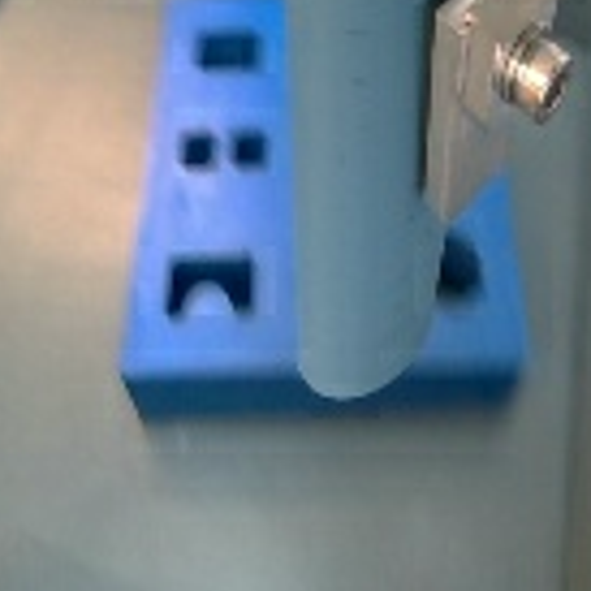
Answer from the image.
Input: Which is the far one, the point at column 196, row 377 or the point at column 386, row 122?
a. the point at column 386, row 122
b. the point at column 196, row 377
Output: b.
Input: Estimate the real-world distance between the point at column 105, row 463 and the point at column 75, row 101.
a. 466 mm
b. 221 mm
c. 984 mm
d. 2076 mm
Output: b.
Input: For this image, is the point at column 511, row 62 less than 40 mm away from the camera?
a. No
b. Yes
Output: a.
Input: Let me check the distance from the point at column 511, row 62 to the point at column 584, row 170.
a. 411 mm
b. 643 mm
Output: a.
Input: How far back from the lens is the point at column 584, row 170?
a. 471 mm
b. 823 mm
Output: a.
